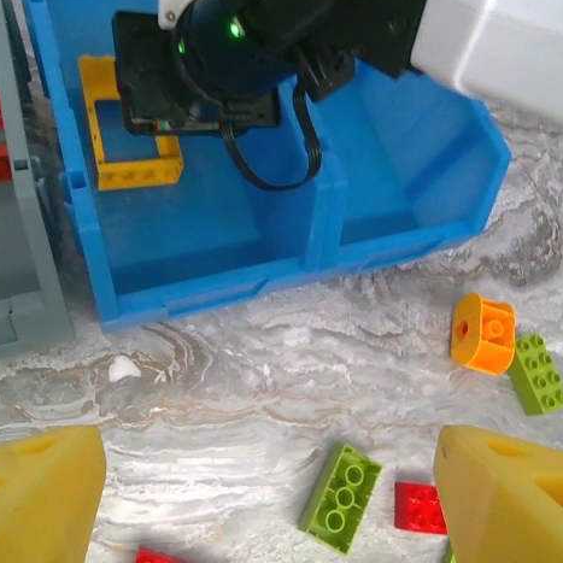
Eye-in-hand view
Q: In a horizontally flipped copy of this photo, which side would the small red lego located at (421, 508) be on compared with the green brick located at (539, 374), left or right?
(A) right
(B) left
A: (A)
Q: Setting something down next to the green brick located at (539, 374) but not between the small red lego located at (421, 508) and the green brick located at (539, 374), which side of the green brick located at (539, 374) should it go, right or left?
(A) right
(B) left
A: (A)
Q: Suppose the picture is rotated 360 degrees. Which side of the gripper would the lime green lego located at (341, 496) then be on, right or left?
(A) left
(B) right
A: (B)
